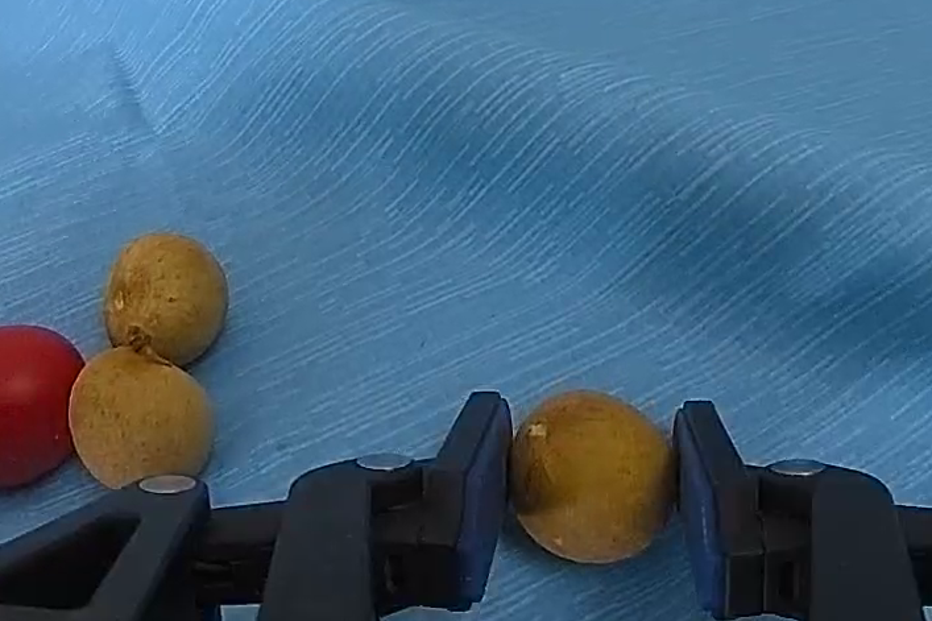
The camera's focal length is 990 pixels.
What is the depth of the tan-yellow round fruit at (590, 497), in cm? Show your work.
True size ≈ 2.3 cm
Edge pixels: (584, 561), (600, 393)
Apparent size = sqrt((600 - 584)^2 + (561 - 393)^2) = 169 px
Distance from the camera = focal length * true size / apparent size = 990 * 2.3 / 169 = 13.5 cm
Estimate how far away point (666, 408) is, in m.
0.164
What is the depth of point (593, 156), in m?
0.180
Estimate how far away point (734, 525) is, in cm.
9.7
